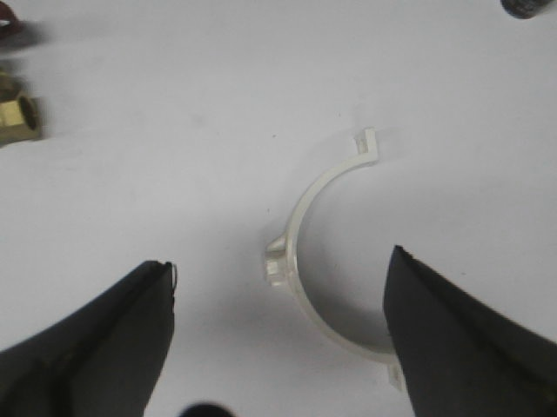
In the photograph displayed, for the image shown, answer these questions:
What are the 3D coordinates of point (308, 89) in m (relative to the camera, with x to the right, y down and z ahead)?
(0.018, -0.061, 0.262)

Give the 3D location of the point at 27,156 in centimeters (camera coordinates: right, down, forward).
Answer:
(-14.2, -1.8, 24.3)

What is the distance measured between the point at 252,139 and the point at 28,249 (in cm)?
13.9

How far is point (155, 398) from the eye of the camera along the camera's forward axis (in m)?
0.23

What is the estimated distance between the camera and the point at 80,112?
24.8 centimetres

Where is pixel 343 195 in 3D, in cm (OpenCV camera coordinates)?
(3.9, 0.4, 25.7)

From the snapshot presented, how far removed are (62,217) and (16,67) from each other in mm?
91

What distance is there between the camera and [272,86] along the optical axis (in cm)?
26.1

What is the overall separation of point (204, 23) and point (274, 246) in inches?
5.58

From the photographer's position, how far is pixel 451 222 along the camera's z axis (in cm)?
26.0

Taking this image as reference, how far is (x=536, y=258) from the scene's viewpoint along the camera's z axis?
0.26 meters

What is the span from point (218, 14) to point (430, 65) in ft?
0.45

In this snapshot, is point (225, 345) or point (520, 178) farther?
point (520, 178)

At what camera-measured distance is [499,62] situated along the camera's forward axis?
10.86 inches

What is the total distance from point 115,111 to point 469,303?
0.22m

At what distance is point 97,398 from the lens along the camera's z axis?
0.08m

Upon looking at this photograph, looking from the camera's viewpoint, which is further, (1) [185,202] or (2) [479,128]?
(2) [479,128]

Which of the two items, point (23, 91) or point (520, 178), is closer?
point (23, 91)

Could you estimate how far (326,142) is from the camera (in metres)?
0.26

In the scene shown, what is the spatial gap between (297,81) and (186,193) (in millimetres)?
96

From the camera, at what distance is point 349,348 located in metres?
0.23
